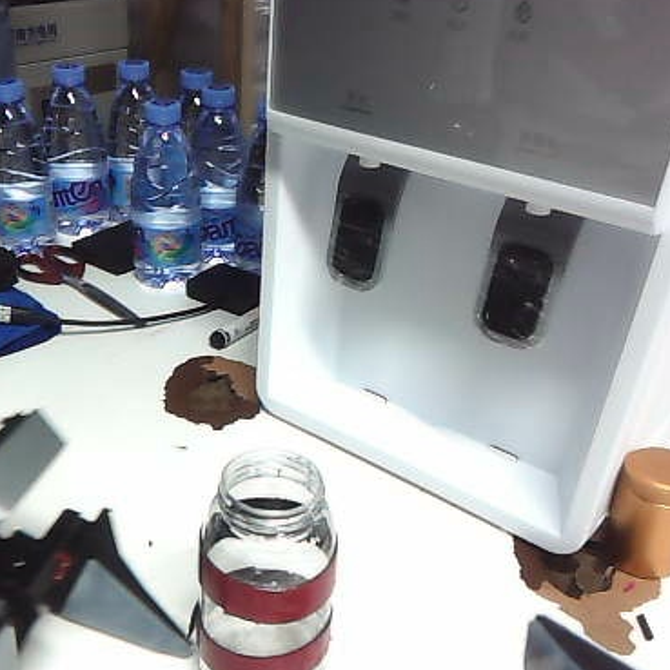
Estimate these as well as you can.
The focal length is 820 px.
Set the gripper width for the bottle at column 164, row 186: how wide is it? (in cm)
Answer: 6.2 cm
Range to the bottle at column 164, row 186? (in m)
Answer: 0.754 m
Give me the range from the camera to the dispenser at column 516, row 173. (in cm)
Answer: 40.4 cm
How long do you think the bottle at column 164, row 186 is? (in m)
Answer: 0.166 m
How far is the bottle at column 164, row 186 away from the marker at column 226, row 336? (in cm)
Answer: 16.0 cm
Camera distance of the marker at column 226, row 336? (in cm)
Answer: 70.8 cm
